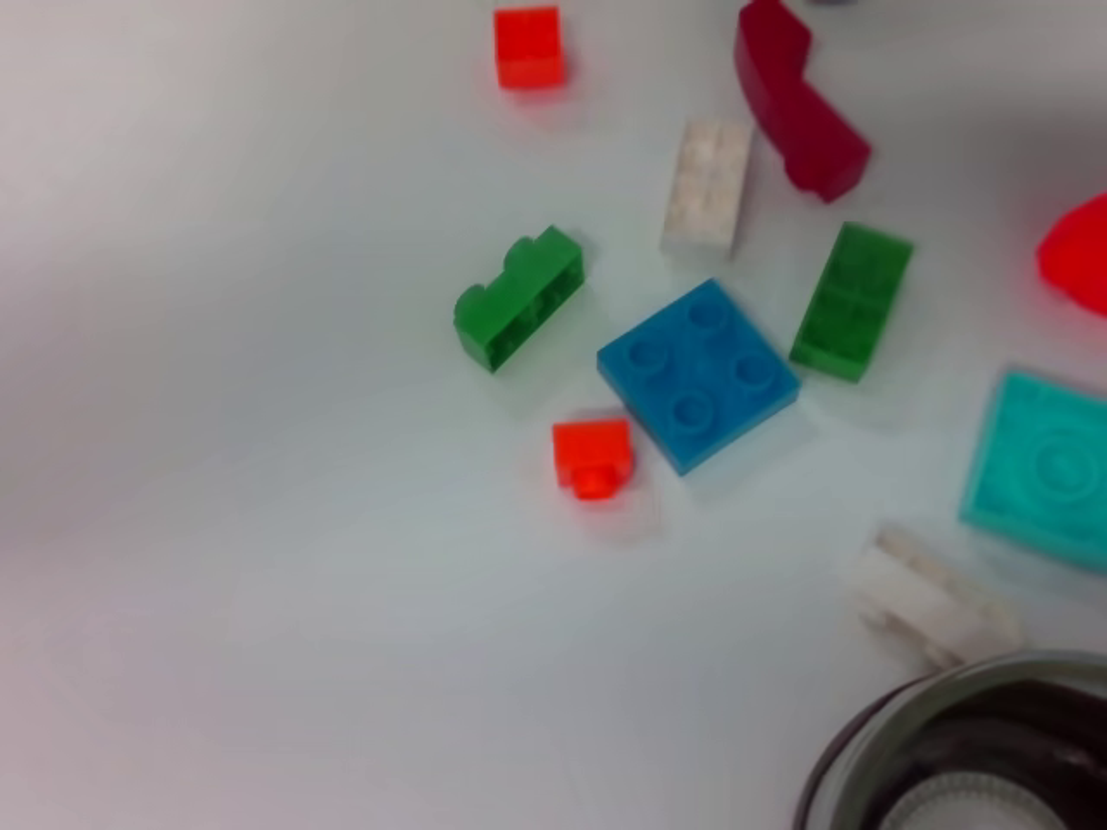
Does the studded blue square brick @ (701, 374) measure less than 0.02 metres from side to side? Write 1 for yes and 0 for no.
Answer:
0
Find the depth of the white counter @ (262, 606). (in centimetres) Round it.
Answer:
21
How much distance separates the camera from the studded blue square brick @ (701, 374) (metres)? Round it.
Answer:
0.21
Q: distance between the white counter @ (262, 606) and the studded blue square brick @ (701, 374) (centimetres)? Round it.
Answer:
10
